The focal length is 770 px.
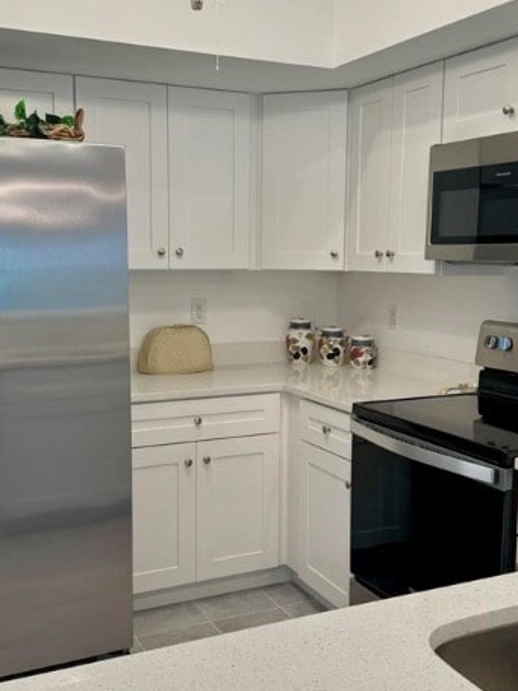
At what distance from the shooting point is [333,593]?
9.72ft

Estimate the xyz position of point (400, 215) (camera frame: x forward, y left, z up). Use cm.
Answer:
(303, -56, 51)

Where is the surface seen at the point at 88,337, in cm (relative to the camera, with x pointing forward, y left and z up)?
(251, 55, 3)

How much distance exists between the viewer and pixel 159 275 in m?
3.57

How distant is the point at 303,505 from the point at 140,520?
66 centimetres

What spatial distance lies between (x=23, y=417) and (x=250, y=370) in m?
1.33

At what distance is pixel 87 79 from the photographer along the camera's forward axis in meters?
3.06

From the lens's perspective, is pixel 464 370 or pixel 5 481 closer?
pixel 5 481

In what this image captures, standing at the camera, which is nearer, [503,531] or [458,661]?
[458,661]

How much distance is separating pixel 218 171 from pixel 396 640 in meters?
2.63

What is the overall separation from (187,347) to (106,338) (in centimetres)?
96

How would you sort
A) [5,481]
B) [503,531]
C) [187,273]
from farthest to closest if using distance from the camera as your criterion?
[187,273]
[5,481]
[503,531]

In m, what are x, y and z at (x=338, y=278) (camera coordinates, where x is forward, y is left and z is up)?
(3.99, -0.41, 0.35)

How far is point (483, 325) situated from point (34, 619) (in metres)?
1.88

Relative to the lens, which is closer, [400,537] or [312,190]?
[400,537]

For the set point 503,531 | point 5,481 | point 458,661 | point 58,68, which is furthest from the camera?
point 58,68

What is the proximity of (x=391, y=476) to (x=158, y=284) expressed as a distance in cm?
156

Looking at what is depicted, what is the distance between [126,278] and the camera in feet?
8.34

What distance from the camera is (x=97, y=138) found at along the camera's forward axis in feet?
10.3

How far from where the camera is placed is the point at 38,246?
241cm

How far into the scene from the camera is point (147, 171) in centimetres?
323

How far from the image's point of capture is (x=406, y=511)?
2410 millimetres

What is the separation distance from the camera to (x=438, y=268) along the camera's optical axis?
112 inches
